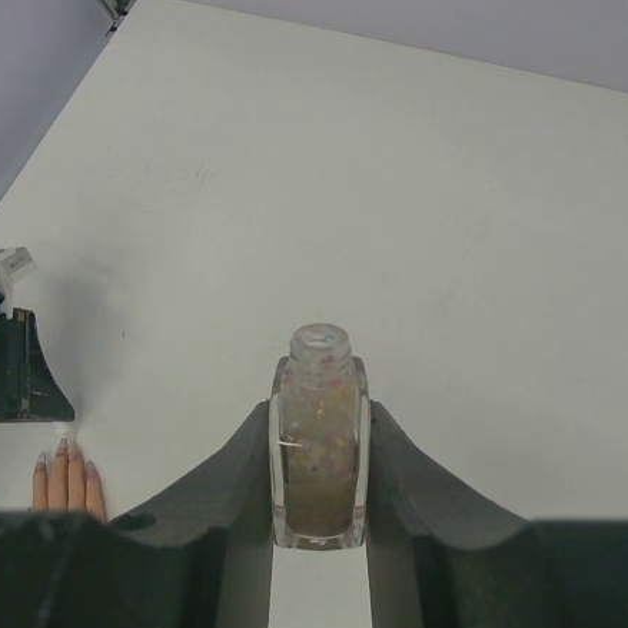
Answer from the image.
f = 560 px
How long do you think the bottle is?
A) 0.094 m
B) 0.048 m
Answer: B)
